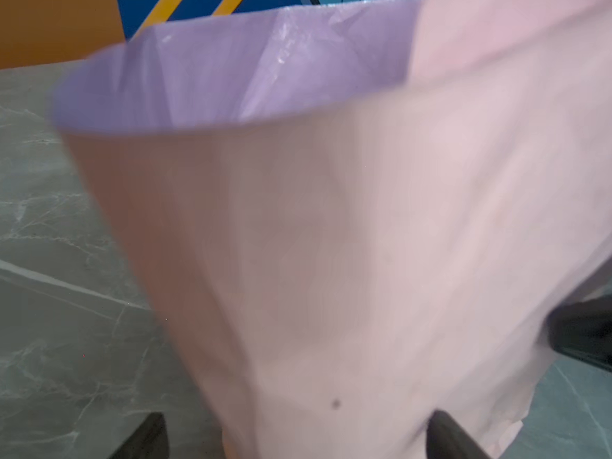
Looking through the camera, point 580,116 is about 6.6 cm away.
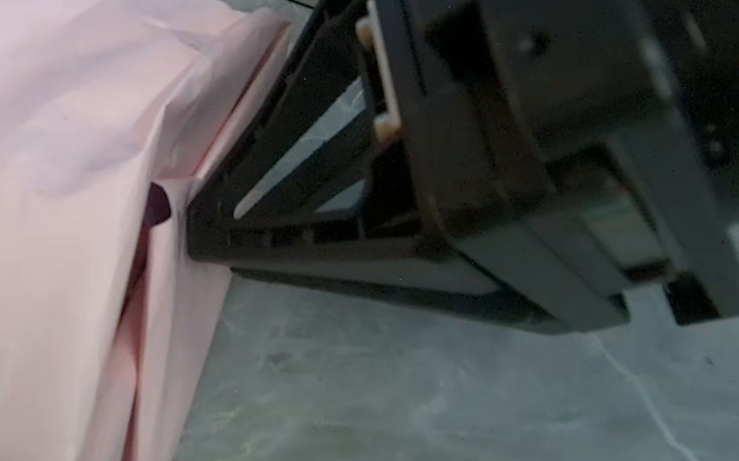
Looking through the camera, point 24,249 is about 10.1 cm away.
